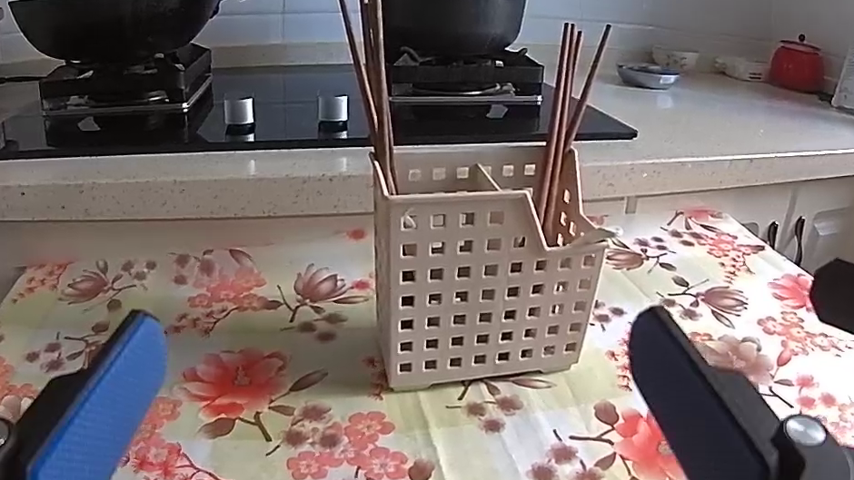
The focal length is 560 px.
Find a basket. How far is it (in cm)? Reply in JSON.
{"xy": [472, 291], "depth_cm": 33.9}
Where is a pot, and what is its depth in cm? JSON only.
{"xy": [447, 1], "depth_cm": 68.0}
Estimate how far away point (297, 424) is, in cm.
32.7
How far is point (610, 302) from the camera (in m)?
0.462
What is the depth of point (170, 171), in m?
0.487
